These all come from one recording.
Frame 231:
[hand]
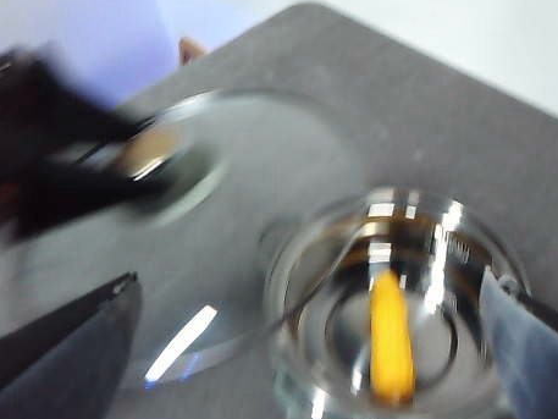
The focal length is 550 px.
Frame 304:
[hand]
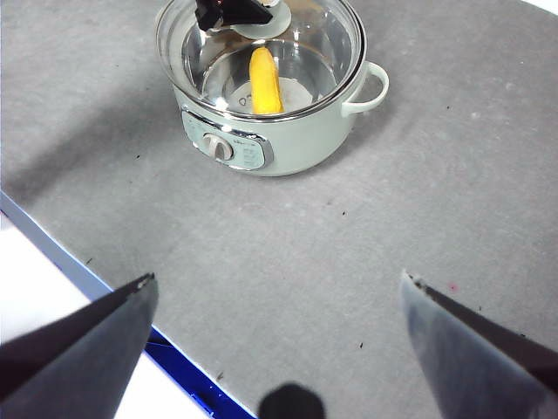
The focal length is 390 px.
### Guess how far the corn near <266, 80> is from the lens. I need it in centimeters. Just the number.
51.5

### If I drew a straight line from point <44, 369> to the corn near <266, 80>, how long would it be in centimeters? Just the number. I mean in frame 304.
48.3

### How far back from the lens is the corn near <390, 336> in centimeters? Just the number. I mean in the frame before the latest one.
51.2

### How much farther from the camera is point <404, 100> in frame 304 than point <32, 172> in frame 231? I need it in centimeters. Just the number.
28.1

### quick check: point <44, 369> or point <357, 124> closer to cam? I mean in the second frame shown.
point <44, 369>

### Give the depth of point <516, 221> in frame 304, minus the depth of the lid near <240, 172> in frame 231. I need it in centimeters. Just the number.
-27.4

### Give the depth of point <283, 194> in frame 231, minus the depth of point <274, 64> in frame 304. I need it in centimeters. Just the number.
21.1

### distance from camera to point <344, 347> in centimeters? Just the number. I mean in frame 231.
58.4

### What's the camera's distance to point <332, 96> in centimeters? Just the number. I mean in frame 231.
86.3

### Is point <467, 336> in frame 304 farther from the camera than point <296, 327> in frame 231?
no

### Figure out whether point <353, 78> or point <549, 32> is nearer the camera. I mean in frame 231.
point <549, 32>

